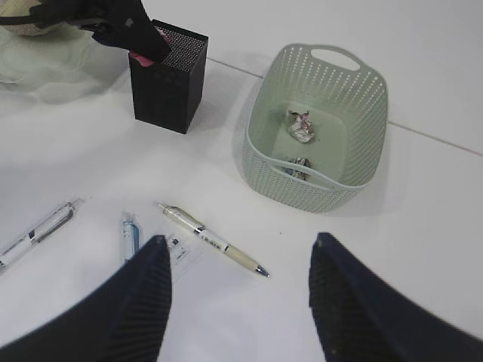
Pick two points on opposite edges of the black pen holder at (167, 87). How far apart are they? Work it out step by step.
Actual size ~ 12.7 cm
Opposite edges: (151, 123), (180, 28)
Apparent size = sqrt((180 - 151)**2 + (123 - 28)**2) = 99 px
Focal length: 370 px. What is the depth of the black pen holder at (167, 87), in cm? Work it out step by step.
Distance = focal length * actual size / apparent size = 370 * 12.7 / 99 = 47.5 cm
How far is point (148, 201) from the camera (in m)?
0.432
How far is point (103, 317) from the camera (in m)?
0.073
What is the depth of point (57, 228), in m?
0.398
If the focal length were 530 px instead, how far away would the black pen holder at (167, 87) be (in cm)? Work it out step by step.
Distance = focal length * actual size / apparent size = 530 * 12.7 / 99 = 68.0 cm
